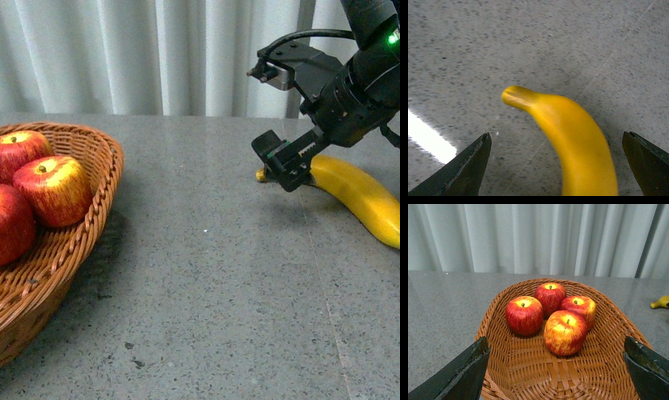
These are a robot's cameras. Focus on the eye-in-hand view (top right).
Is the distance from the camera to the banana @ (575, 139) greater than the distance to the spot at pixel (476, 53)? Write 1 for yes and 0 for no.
0
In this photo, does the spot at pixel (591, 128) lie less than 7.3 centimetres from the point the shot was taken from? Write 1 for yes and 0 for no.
0
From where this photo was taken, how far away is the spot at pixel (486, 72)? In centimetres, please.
Estimated at 14.1 centimetres.
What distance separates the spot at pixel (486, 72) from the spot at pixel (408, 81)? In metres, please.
0.060 metres or so.
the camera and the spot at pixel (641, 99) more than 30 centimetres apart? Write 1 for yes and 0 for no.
0
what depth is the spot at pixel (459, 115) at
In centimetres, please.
About 13.1 centimetres from the camera.
